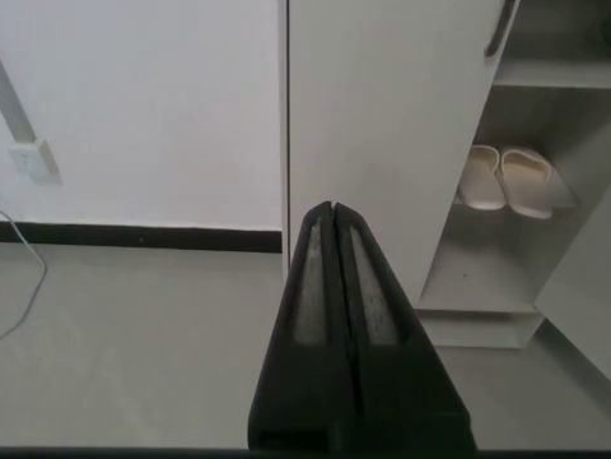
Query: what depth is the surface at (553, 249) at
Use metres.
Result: 0.84 metres.
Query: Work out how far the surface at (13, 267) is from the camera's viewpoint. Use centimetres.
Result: It's about 111 centimetres away.
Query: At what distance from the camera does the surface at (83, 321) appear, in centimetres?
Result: Depth: 100 centimetres.
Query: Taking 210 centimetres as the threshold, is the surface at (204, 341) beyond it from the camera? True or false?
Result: false
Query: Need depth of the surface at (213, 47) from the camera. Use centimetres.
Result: It's 81 centimetres away.
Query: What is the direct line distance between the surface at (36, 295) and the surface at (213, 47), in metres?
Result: About 0.77 metres, straight-line.
